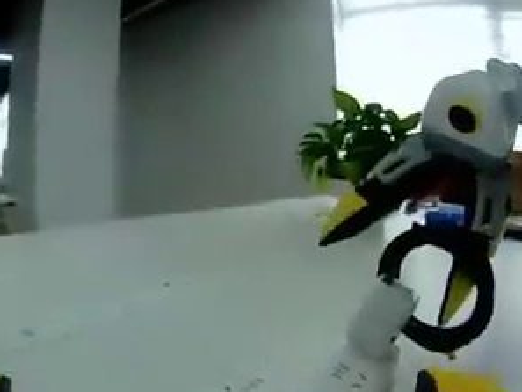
From the lens, the white desk at (151, 292) is about 17.3 inches away.
Looking through the camera, the charger at (384, 313) is about 9.3 inches away.
The depth at the spot at pixel (376, 308) is 9.4 inches.
The z-distance from the camera to the spot at pixel (435, 282) is 19.4 inches.
The image puts the spot at pixel (319, 157) at a depth of 41.0 inches.
